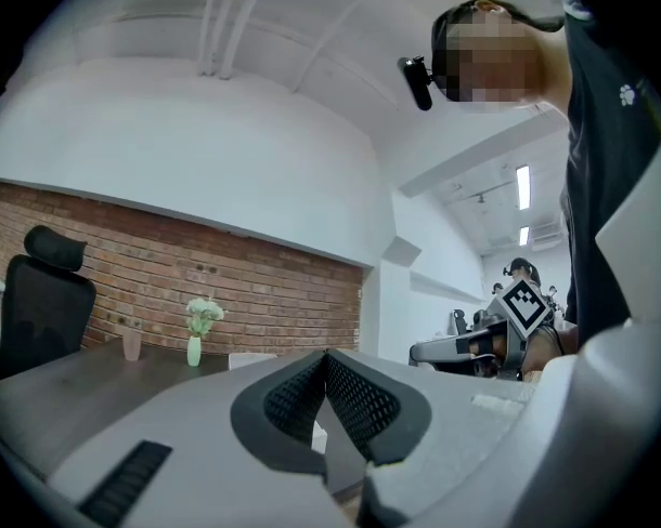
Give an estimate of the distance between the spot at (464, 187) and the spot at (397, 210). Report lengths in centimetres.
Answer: The spot at (464, 187) and the spot at (397, 210) sit about 220.6 centimetres from each other.
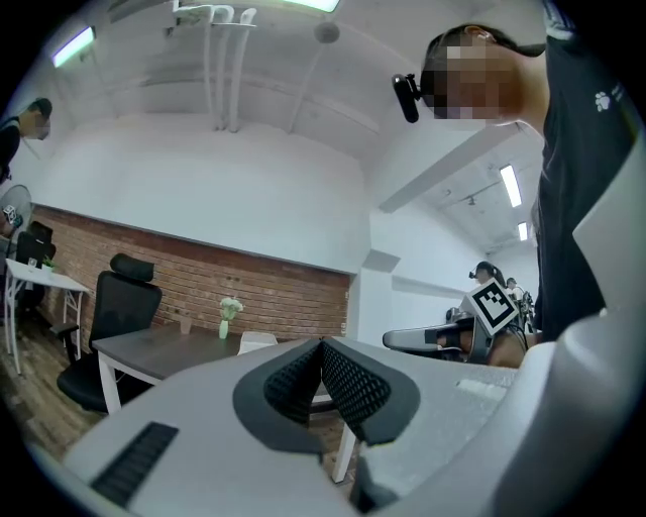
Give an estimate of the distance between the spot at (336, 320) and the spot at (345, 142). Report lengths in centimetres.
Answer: The spot at (336, 320) and the spot at (345, 142) sit about 227.1 centimetres from each other.
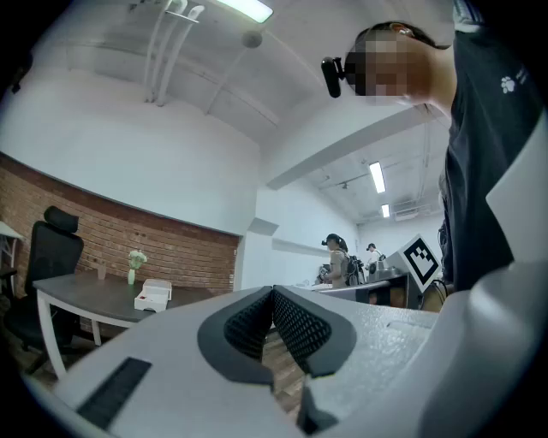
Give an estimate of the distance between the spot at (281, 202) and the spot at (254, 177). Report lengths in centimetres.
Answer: The spot at (281, 202) and the spot at (254, 177) sit about 62.1 centimetres from each other.
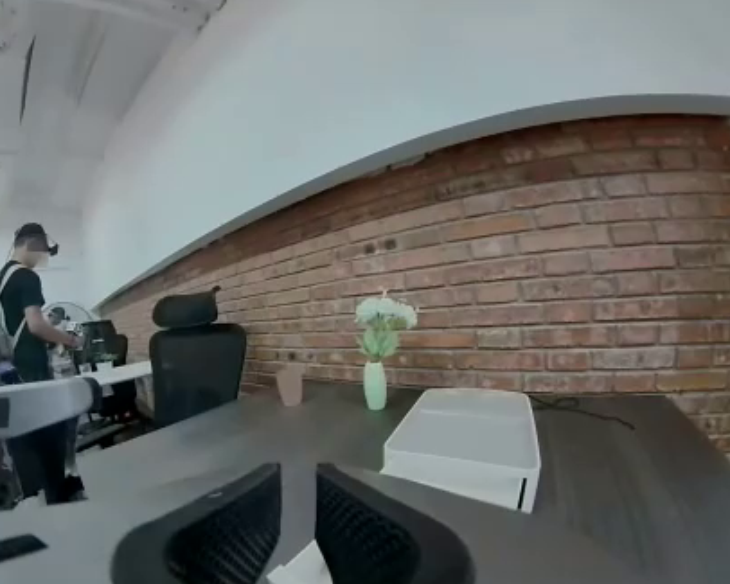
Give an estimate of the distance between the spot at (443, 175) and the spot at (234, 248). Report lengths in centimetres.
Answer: The spot at (443, 175) and the spot at (234, 248) sit about 96.8 centimetres from each other.
